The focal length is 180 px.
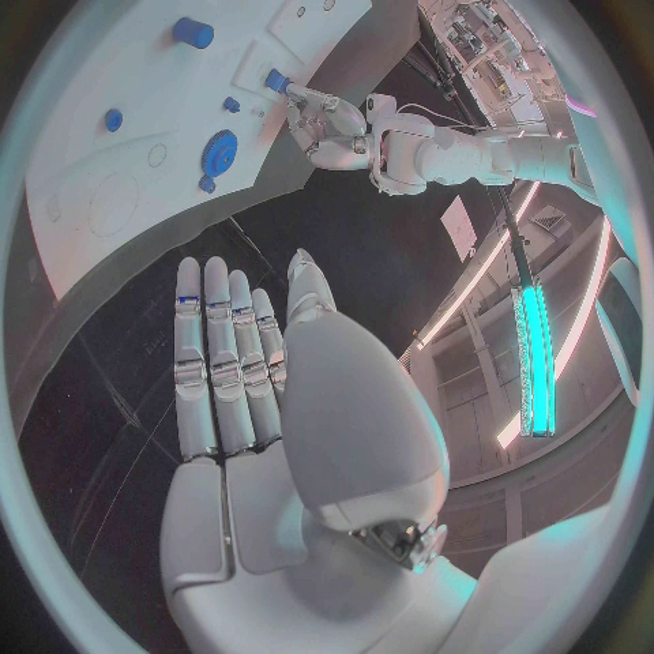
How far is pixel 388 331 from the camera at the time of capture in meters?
1.15

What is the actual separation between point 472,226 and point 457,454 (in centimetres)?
252.3

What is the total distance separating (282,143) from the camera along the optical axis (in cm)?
32.8

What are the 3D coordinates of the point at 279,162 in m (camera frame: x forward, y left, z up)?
(0.385, 0.103, 0.324)

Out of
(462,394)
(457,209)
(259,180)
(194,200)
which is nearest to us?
(194,200)

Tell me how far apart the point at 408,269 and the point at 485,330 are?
102.42 inches

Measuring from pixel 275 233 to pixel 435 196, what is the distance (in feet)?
3.25

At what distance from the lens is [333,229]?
97.3cm

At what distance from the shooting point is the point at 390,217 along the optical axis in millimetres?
955

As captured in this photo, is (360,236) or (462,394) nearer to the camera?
(360,236)

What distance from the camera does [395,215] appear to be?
0.95 meters

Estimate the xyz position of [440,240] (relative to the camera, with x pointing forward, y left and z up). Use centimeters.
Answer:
(98.9, -76.5, 43.5)

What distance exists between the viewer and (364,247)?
3.301ft

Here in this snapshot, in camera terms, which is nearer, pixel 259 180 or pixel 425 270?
pixel 259 180

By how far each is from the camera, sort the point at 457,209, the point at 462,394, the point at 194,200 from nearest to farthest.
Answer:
the point at 194,200 < the point at 457,209 < the point at 462,394

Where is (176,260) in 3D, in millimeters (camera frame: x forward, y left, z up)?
(626, 618, 220)

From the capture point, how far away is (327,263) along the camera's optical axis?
3.371 ft

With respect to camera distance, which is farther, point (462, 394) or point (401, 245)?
point (462, 394)

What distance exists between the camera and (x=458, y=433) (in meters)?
2.17

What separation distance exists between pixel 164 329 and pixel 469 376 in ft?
11.60

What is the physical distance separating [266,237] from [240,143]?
0.78 m

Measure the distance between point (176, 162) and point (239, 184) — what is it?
0.18m

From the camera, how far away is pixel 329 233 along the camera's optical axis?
0.98 m
